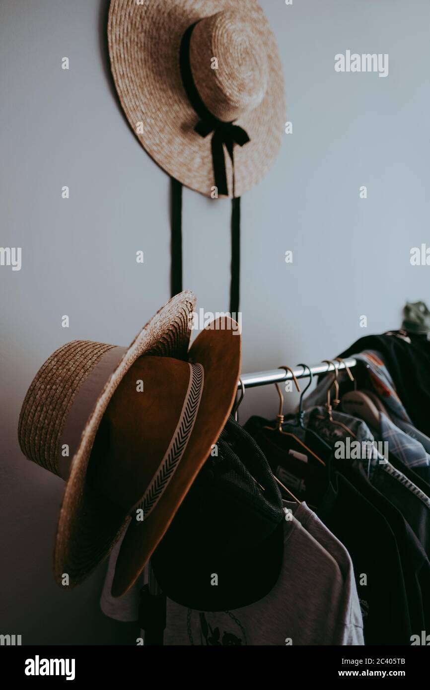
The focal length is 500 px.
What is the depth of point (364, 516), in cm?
67.6
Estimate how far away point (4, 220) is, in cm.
72.7
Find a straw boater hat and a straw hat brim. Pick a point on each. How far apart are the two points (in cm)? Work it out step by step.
Straw boater hat: at (127, 432), depth ≈ 54.8 cm
Straw hat brim: at (79, 497), depth ≈ 52.8 cm
Gap in the image plane ≈ 8.1 cm
Depth gap = 54.8 - 52.8 = 2.0 cm
Straight-line distance = √(gap in the image plane² + depth gap²) = √(8.1² + 2.0²) = 8.3 cm
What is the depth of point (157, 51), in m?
0.808
